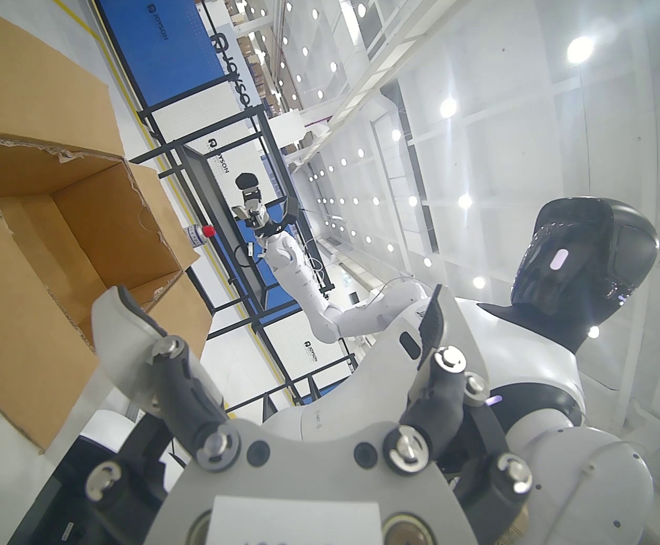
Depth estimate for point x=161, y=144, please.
Estimated at 2594 millimeters.
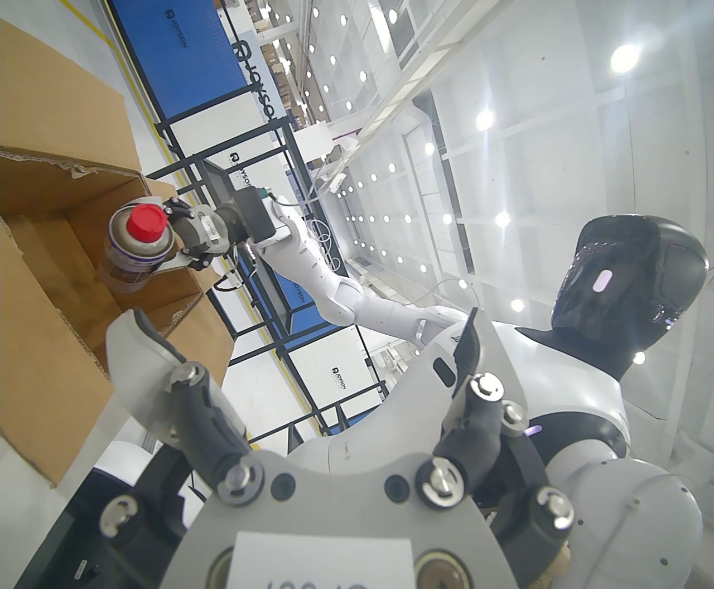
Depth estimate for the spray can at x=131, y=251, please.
Estimated at 285 millimeters.
